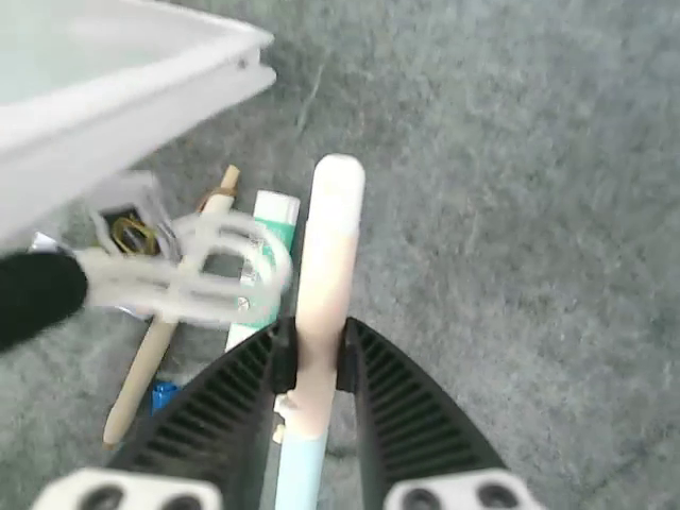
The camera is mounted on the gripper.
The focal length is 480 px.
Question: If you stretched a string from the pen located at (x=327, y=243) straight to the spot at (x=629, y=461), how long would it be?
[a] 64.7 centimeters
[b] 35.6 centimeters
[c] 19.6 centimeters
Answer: [c]

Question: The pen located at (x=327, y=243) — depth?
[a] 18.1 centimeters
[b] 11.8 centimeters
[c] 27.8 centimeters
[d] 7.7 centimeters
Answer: [b]

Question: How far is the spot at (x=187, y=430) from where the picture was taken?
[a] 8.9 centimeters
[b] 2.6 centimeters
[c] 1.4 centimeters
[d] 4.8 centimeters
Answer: [a]

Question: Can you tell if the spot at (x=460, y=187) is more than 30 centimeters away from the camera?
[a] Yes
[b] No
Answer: [b]

